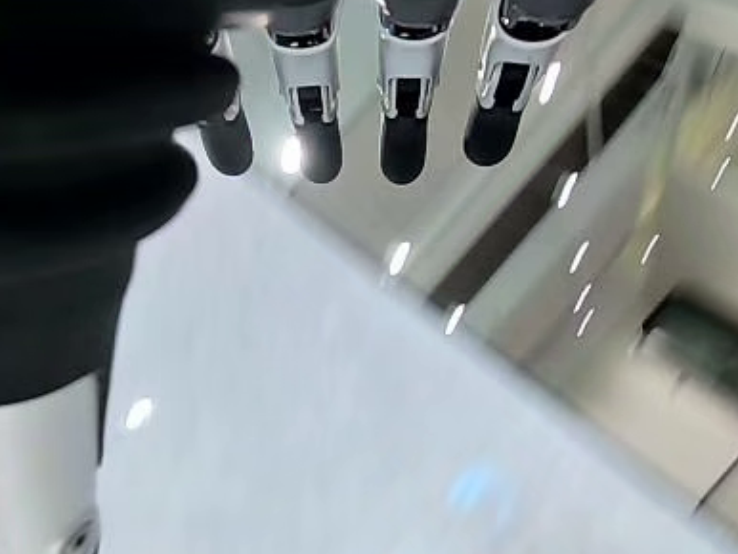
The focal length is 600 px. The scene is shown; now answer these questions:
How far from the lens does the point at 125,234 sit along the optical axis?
64 mm

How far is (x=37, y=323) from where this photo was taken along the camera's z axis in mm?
62

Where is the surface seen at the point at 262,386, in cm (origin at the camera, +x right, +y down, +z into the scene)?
(-11.6, 12.0, 64.4)

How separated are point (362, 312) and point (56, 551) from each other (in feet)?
1.777

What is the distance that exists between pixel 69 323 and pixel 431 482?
51.9 centimetres

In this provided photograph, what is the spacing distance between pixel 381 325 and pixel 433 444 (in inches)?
5.25

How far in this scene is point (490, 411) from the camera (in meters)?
0.549

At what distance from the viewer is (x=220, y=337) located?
0.688m

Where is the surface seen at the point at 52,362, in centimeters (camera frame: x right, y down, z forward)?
(-3.5, 1.0, 6.6)

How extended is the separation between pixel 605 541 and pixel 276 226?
47.4 centimetres

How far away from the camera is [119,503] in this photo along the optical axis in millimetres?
651

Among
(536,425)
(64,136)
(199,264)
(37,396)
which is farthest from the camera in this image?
(199,264)

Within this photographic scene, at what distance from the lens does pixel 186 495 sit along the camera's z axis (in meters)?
0.625

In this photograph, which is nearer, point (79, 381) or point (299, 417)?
point (79, 381)

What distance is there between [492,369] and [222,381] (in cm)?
29.9

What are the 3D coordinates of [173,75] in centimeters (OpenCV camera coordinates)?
(-2.0, -2.0, 6.1)

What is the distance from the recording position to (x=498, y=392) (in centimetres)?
55.2

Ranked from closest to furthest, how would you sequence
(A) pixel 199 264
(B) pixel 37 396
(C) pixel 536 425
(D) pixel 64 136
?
(D) pixel 64 136, (B) pixel 37 396, (C) pixel 536 425, (A) pixel 199 264

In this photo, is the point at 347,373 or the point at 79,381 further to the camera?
the point at 347,373

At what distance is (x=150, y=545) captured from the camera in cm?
61.9

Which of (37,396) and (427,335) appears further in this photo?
(427,335)

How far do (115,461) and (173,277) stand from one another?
230mm

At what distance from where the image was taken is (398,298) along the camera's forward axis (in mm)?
629
